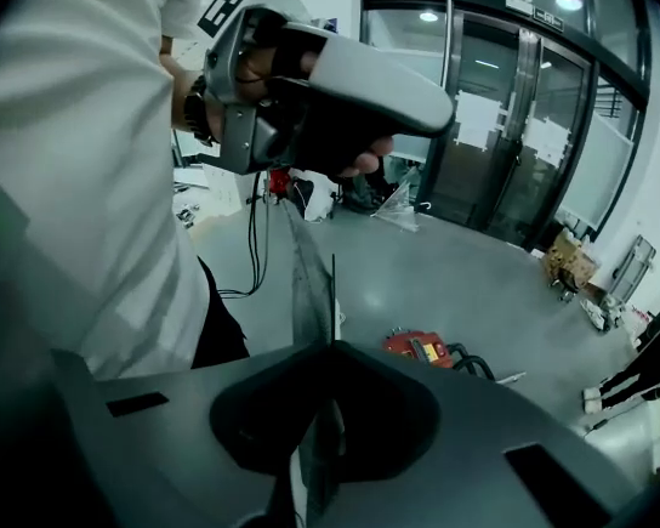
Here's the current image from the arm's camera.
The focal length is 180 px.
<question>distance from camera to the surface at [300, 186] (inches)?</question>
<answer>74.1 in</answer>
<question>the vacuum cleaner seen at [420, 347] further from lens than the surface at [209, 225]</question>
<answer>no</answer>
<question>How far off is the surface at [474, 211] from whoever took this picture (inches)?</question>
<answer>75.7 in</answer>
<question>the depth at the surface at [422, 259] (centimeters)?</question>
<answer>161.9 cm</answer>
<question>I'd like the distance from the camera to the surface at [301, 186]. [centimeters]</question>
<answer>189.2 cm</answer>
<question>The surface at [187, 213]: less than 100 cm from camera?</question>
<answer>no</answer>
